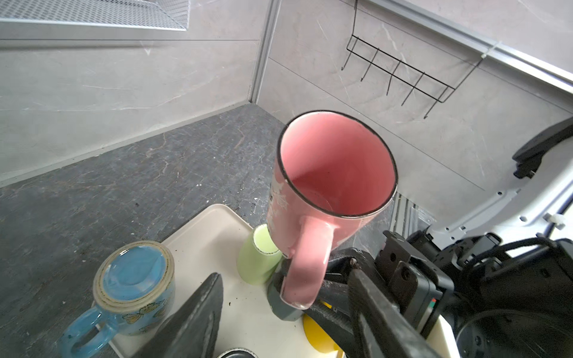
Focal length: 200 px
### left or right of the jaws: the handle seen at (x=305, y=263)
Right

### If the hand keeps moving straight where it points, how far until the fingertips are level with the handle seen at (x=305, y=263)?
0.5 in

